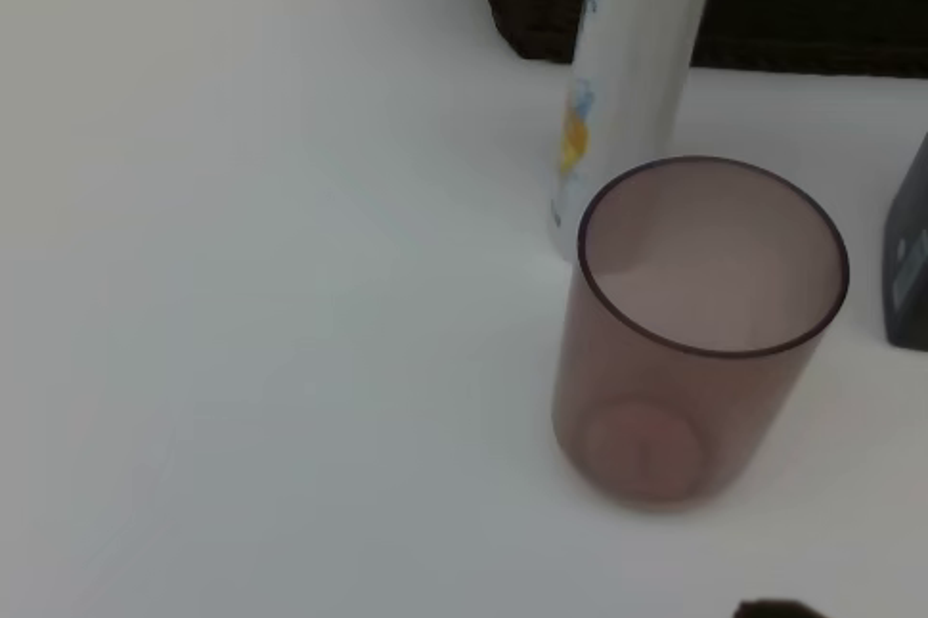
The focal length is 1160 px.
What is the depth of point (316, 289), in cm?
44.1
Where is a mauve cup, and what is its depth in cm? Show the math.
Location: (708, 286)
Edge pixels: (585, 474), (764, 173)
Apparent span = √((764 - 585)² + (474 - 173)²) = 350 px
Real span ≈ 10.7 cm
Depth = focal length × real span / apparent span = 1160 × 10.7 / 350 = 35.5 cm
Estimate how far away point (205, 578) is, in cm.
37.4
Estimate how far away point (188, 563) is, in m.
0.38
